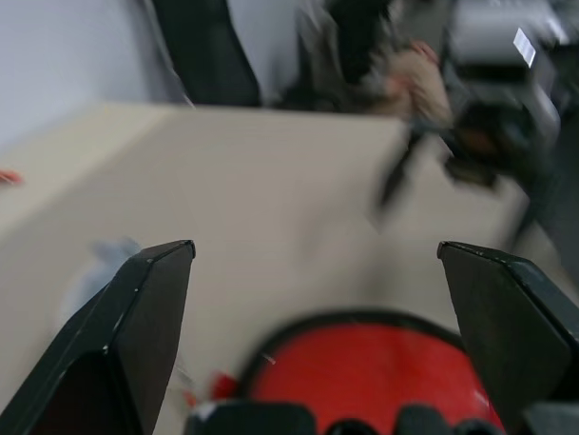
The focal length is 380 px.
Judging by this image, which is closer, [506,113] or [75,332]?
[75,332]

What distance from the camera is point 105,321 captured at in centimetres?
6.2

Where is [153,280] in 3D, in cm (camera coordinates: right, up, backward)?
(-2.7, -1.3, -7.4)

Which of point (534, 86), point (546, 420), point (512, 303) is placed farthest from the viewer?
point (534, 86)

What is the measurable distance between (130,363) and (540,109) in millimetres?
236

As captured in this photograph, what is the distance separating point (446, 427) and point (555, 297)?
0.109 ft

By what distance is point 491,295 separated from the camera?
0.080 m

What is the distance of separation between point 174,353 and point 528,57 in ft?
0.747

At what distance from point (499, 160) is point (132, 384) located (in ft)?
0.739

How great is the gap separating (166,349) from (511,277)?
72mm

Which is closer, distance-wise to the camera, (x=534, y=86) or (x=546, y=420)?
(x=546, y=420)

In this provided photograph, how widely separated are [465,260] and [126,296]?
0.255 feet

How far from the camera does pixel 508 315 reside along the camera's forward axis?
2.89 inches

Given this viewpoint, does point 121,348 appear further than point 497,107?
No

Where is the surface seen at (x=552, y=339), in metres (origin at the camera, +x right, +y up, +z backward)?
(0.045, -0.021, -0.062)

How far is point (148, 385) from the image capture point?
0.226 ft

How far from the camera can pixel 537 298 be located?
67mm

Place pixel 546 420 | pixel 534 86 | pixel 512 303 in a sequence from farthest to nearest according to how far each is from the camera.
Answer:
pixel 534 86 → pixel 512 303 → pixel 546 420

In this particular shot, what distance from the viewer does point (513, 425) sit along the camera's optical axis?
7.0 centimetres

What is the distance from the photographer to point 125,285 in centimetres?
7.0

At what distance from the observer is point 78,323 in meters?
0.062

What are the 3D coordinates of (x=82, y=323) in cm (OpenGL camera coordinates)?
(-3.5, -1.8, -6.2)

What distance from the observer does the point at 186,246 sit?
100 millimetres
